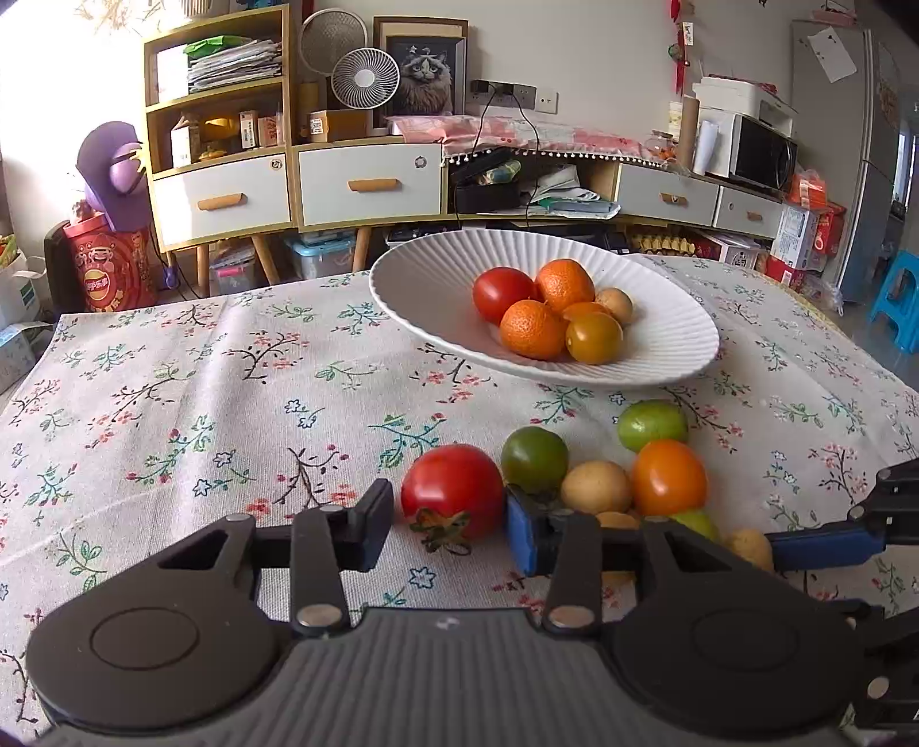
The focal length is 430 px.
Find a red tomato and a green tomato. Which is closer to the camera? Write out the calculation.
Red tomato: at (499, 289), depth ~ 24.9 cm
Green tomato: at (534, 455), depth ~ 16.2 cm
Compare the depths: 16.2 < 24.9
Closer: green tomato
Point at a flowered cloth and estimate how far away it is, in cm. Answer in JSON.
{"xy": [151, 424], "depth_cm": 18.9}
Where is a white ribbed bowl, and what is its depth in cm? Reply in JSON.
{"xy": [423, 281], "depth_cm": 26.2}
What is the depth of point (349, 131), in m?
0.896
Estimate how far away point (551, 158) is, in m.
1.093
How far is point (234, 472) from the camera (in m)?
0.170
